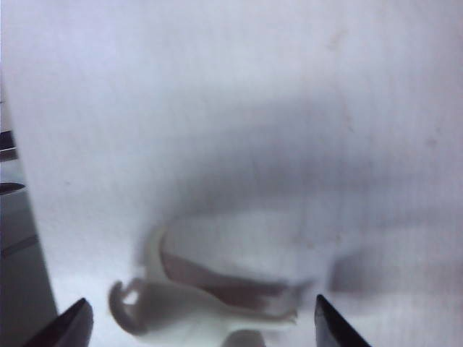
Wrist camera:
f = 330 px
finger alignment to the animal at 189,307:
Left by 0.01 metres; down by 0.01 metres
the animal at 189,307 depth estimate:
0.10 metres
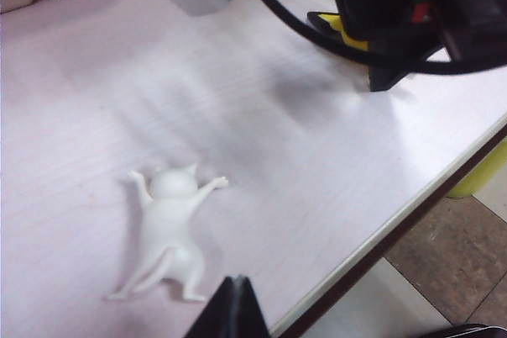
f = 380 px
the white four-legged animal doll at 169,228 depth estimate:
0.15 metres
